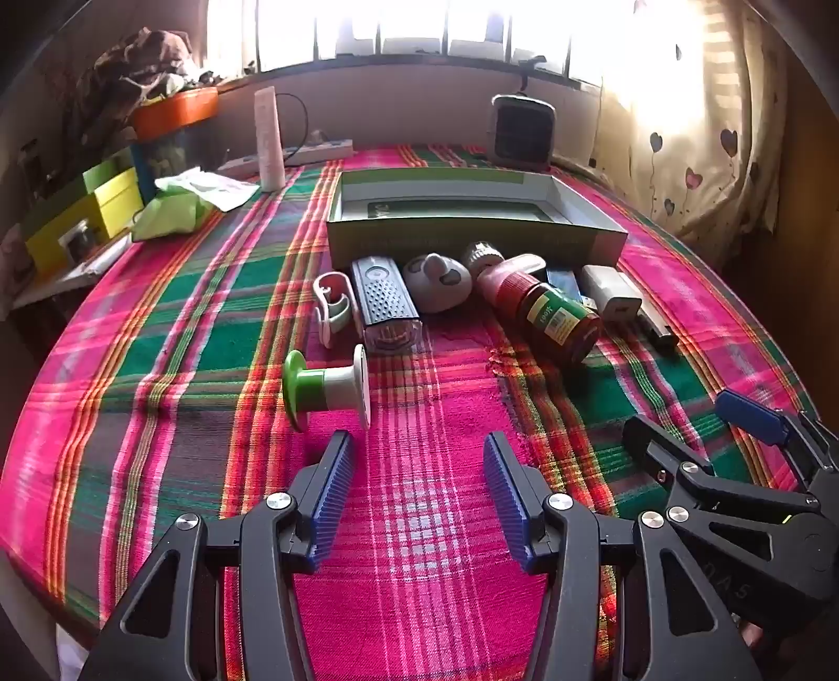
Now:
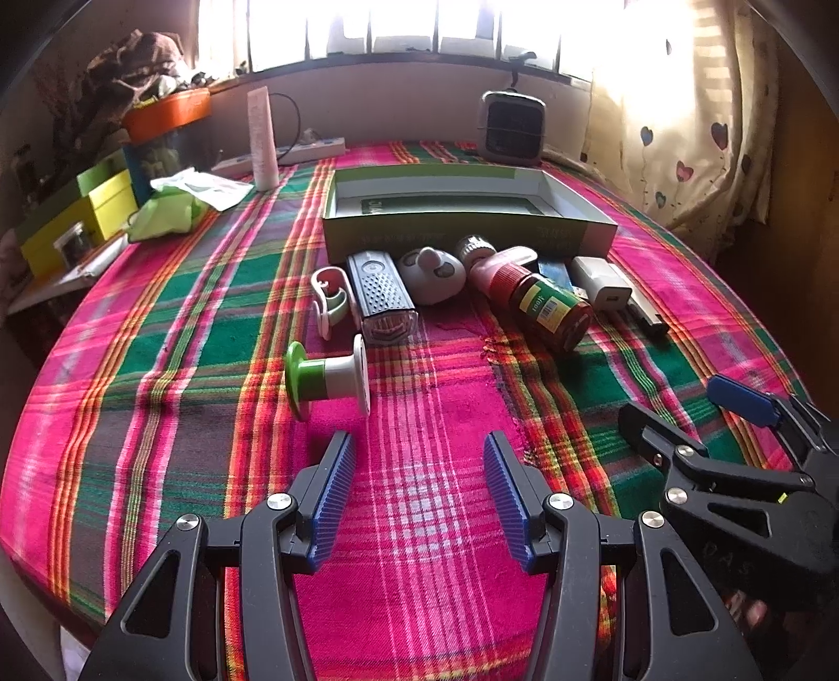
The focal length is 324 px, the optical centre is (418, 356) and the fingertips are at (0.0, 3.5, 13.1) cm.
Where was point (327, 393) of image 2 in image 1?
[326, 404]
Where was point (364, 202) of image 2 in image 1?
[371, 205]
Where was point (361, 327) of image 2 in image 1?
[362, 335]
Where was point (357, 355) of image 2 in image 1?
[358, 366]
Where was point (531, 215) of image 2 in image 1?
[540, 221]
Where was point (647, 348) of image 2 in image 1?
[656, 360]
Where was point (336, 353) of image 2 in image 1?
[337, 363]
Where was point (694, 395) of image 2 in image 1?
[702, 410]
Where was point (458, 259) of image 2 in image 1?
[464, 266]
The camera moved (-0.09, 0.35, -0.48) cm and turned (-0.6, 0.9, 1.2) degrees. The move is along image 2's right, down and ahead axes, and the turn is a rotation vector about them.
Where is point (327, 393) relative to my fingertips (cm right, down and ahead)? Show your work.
In image 1: (326, 404)
Lens distortion: too large to triangulate
Estimated depth ≈ 12.3 cm
Right of the camera = (x − centre x) × depth / focal length = (327 − 418) × 12.3 / 324 = -3.5 cm
Down from the camera = (y − centre y) × depth / focal length = (393 − 356) × 12.3 / 324 = 1.4 cm
Offset = (right, down, depth) − fingertips = (-3.5, 1.4, 12.3) − (0.0, 3.5, 13.1) = (-3.5, -2.1, -0.8) cm
Between the fingers? no
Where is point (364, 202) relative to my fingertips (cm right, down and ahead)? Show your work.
In image 1: (371, 205)
Lens distortion: small
Corrected for the turn = (371, 205) rotated by (0.6, -0.9, -1.2) degrees = (362, 202)
Disparity in x = 362 − 364 = -2 px, too small to triangulate
Estimated depth ≈ 29.8 cm
Right of the camera ≈ -5.5 cm
Down from the camera ≈ -15.6 cm
Offset = (right, down, depth) − fingertips = (-5.5, -15.6, 29.8) − (0.0, 3.5, 13.1) = (-5.5, -19.1, 16.7) cm
Between the fingers? no
